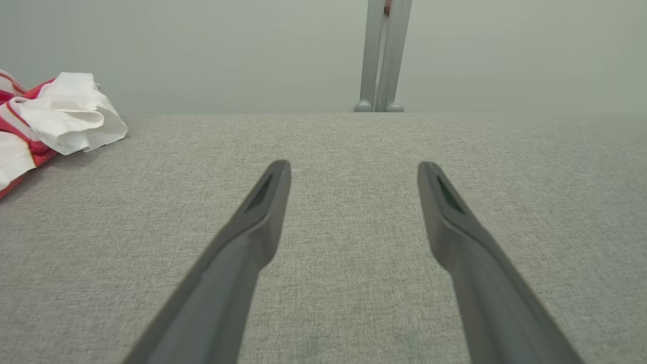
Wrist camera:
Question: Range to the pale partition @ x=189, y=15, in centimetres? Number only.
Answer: 54.1

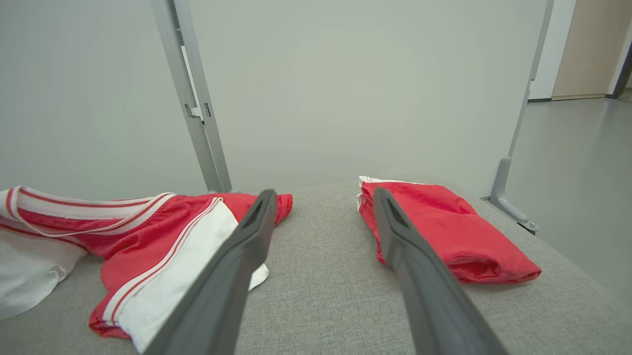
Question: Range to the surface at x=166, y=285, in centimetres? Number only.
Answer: 21.7

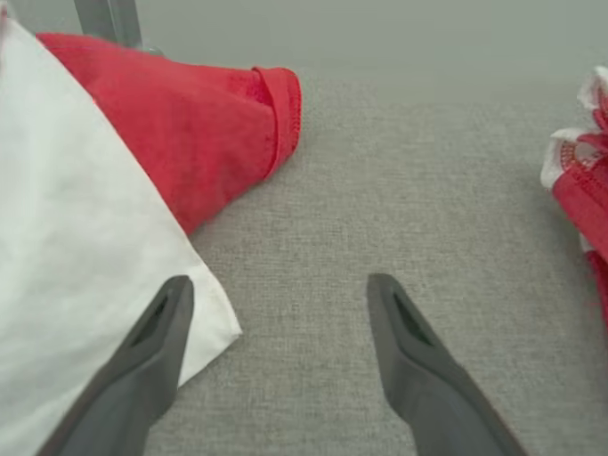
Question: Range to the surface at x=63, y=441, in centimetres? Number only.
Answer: 6.1

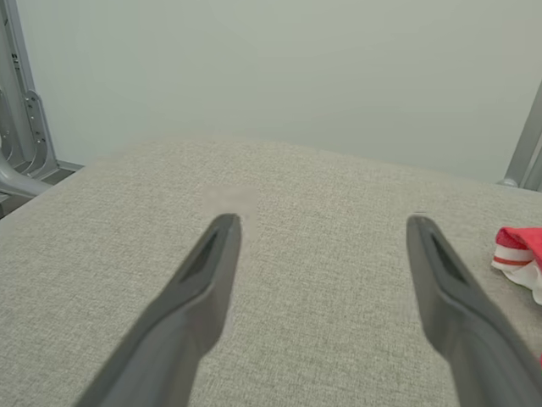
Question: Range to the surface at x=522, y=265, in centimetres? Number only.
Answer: 26.9

